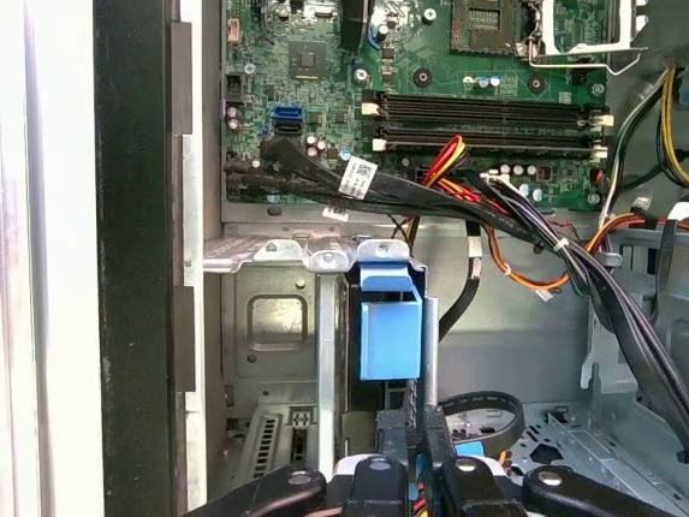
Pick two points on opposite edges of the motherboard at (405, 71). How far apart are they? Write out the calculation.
True size ~ 24.1 cm
Endpoints: (224, 68), (605, 75)
Size in pixels = sqrt((605 - 224)**2 + (75 - 68)**2) = 381 px
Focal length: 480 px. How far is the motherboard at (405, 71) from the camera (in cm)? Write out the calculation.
Distance = focal length * true size / size in pixels = 480 * 24.1 / 381 = 30.4 cm
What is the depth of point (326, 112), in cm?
28.9
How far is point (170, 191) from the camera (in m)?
0.134
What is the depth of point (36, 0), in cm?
27.9
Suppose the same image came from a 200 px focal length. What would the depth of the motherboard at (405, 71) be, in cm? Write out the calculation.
Distance = focal length * true size / size in pixels = 200 * 24.1 / 381 = 12.7 cm
